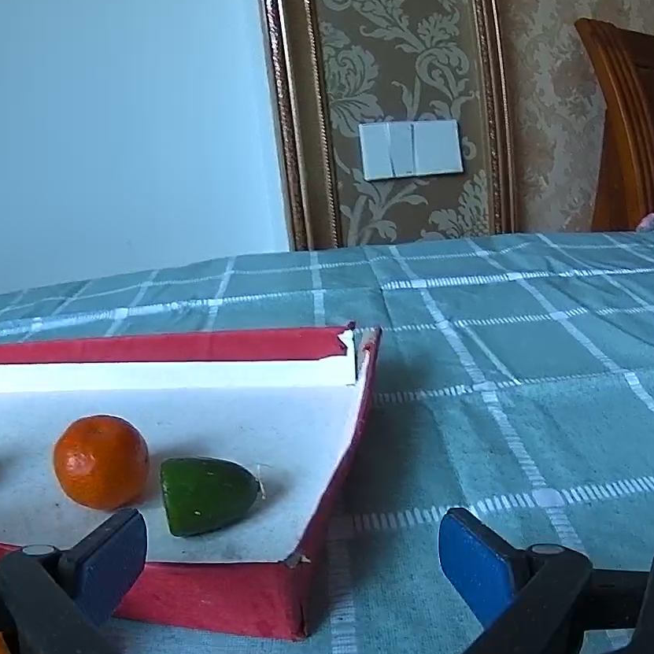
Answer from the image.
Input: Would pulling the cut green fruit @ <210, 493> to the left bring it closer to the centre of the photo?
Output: no
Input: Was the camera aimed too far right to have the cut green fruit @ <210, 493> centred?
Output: yes
